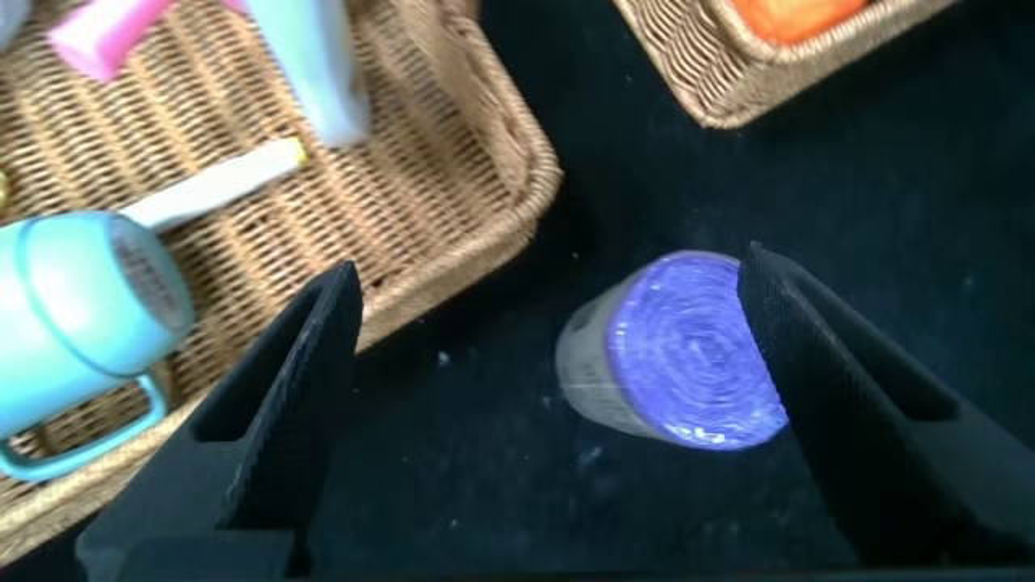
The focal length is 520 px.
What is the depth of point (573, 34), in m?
0.305
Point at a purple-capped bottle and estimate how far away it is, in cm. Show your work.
Location: (663, 372)
Endpoints: (634, 274), (687, 445)
Size in the image = √((687 − 634)² + (445 − 274)²) = 179 px
Real size ≈ 5.5 cm
Depth = focal length × real size ÷ size in the image = 520 × 5.5 ÷ 179 = 16.0 cm
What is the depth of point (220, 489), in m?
0.067
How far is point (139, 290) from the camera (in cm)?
20.4
